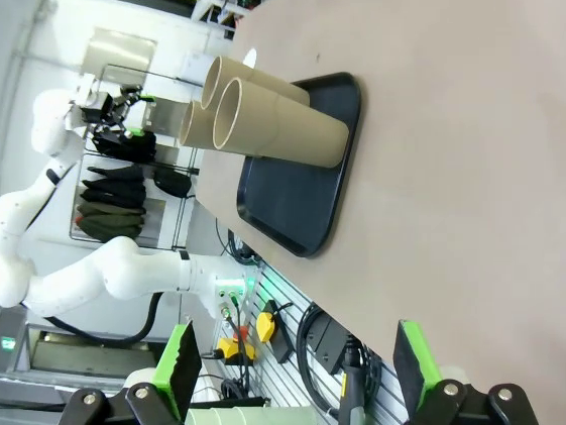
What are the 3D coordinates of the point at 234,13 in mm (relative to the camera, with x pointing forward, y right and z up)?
(3097, -458, 1881)

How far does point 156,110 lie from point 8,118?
1.839 meters

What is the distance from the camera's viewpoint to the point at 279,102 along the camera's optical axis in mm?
412

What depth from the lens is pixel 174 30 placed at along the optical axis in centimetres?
387.9

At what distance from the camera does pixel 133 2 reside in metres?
3.648

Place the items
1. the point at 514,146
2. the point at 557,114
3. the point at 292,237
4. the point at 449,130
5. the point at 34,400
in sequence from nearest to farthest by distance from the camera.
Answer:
the point at 557,114, the point at 514,146, the point at 449,130, the point at 292,237, the point at 34,400

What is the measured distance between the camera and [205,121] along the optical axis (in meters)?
0.587

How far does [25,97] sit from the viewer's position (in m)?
3.334

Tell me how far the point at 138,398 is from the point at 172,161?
173.03 inches

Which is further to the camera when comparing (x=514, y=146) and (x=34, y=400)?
(x=34, y=400)

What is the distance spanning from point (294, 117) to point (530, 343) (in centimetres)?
33.6

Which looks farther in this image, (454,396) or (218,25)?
(218,25)

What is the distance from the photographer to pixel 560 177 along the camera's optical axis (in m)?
0.221

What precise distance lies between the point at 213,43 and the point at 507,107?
14.488 ft

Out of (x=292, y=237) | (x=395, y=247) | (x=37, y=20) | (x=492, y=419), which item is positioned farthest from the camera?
(x=37, y=20)

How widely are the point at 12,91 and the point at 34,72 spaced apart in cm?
34.1

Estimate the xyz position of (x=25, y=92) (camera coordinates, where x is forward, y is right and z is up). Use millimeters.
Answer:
(3320, -2951, 1417)

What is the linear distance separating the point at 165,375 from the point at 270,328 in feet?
2.406

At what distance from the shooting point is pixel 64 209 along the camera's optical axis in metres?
3.728

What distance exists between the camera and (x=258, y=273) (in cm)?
96.5

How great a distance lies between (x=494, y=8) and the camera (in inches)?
11.05

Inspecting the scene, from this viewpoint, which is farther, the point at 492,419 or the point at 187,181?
the point at 187,181

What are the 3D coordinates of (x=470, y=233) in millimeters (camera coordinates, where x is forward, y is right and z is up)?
(291, 164, -17)
